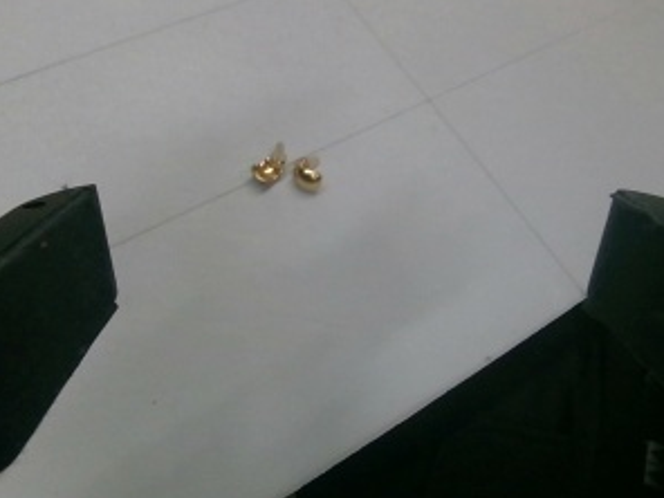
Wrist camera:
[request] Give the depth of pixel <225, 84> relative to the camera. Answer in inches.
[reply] 8.4 in
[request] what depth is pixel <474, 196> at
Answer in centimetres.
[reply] 20.4 cm
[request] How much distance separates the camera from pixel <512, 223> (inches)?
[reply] 7.9 in
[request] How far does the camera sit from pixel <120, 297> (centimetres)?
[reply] 17.0 cm
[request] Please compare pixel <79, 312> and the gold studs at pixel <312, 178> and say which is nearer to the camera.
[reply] Pixel <79, 312>
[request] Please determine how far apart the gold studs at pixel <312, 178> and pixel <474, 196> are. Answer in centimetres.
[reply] 6.8 cm
